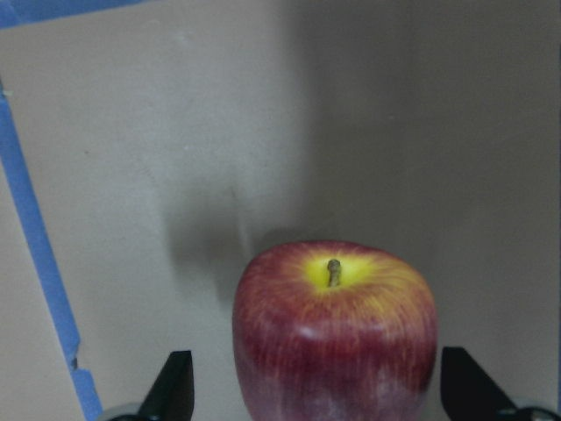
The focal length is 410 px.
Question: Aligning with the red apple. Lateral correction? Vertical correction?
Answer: About 0.003 m to the right and 0.029 m up.

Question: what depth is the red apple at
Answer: Close to 0.123 m.

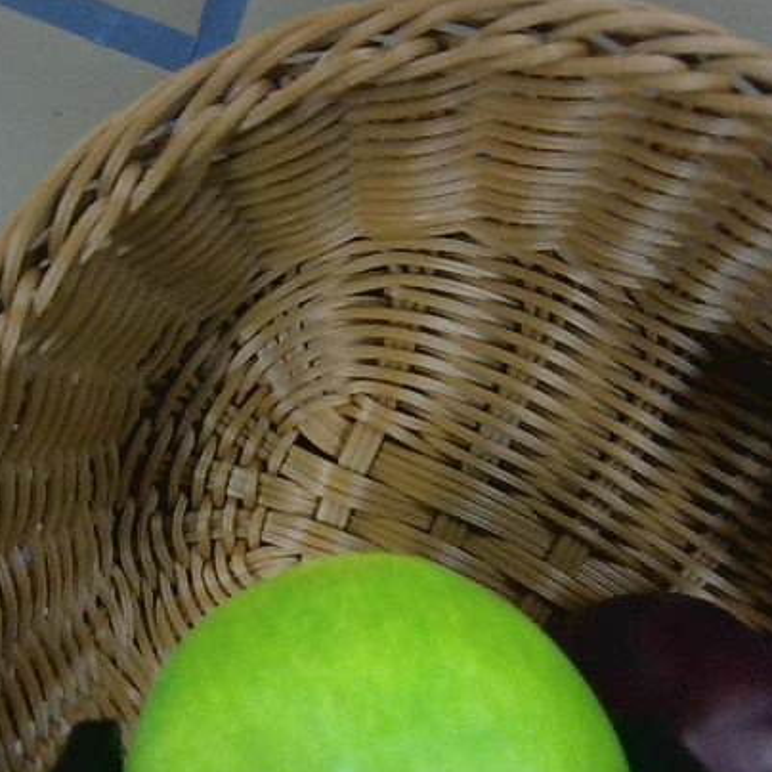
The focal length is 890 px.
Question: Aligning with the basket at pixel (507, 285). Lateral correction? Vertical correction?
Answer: About 0.042 m to the right and 0.085 m up.

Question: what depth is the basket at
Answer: Close to 0.227 m.

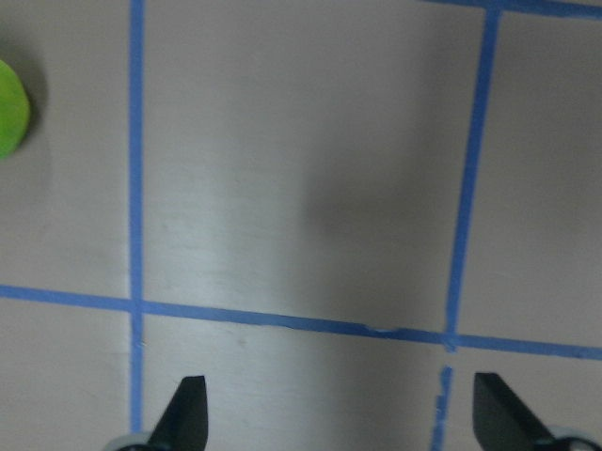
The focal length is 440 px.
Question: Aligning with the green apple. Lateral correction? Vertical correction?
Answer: About 0.205 m to the left and 0.128 m up.

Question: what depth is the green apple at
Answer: Close to 0.287 m.

